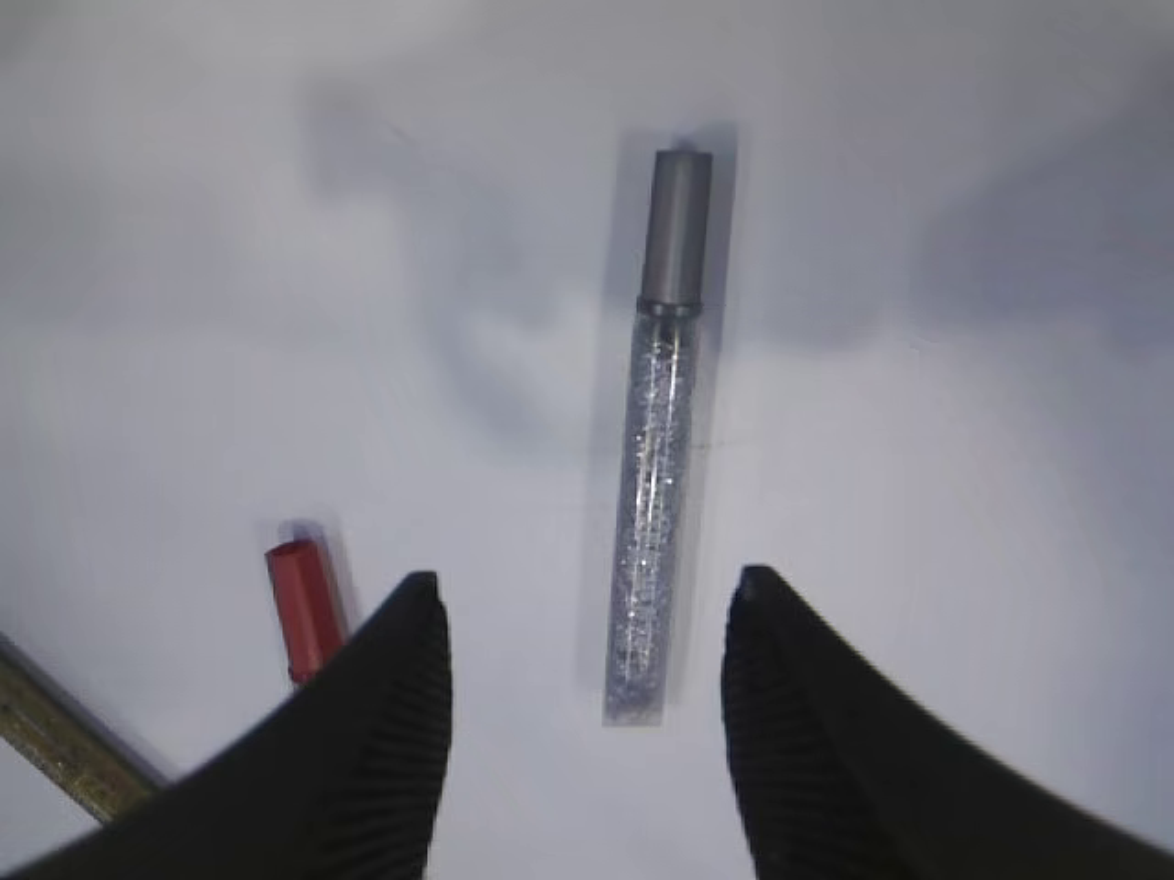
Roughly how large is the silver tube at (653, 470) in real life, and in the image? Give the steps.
Real size ≈ 13.4 cm
Endpoints: (631, 724), (682, 151)
Size in the image = √((682 - 631)² + (724 - 151)²) = 575 px
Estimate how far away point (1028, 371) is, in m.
0.181
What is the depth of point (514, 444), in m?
0.207
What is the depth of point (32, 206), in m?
0.218
